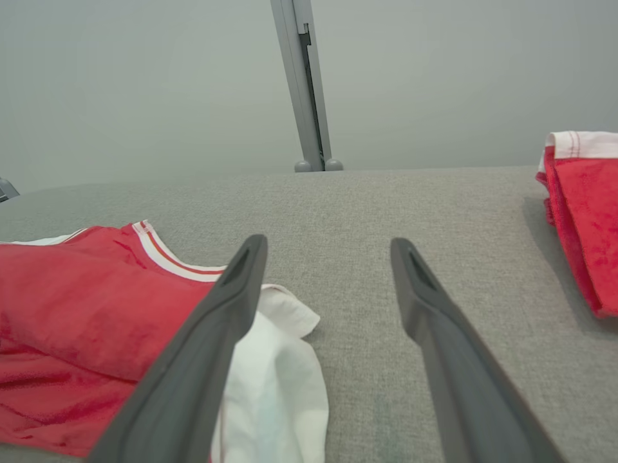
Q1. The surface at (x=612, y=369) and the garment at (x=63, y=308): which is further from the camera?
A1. the garment at (x=63, y=308)

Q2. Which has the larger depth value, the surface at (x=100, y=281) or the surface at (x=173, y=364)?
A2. That's the surface at (x=100, y=281).

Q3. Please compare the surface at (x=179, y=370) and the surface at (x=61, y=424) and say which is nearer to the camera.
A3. I'd say the surface at (x=179, y=370).

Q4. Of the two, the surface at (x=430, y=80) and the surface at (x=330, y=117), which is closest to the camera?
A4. The surface at (x=430, y=80) is closest.

